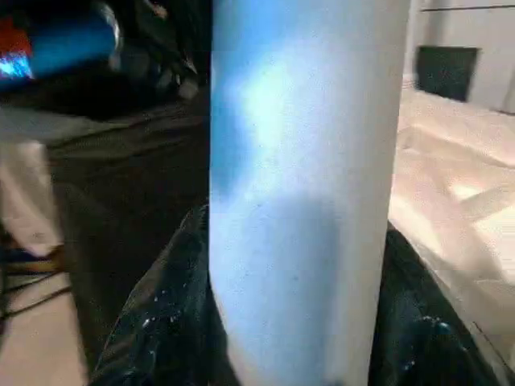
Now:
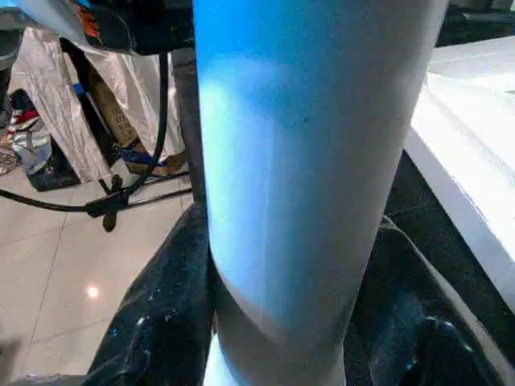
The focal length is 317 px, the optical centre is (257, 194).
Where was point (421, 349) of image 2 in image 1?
on the gripper
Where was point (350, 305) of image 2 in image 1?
on the gripper
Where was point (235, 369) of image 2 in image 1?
out of view
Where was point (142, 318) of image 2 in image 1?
on the gripper
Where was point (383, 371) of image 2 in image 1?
on the gripper
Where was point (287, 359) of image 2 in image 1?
out of view
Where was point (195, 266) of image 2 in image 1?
on the gripper
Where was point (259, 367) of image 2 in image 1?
out of view
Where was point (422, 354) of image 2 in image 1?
on the gripper
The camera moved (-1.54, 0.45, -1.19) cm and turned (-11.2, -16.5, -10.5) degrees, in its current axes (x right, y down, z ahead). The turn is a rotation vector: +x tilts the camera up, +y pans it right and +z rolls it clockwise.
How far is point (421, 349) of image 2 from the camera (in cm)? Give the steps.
Same point in image 1: it moves with the camera, so can't triangulate
Depth ≈ 6.2 cm
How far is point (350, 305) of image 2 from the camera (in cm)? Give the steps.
Same point in image 1: it moves with the camera, so can't triangulate
Depth ≈ 8.1 cm
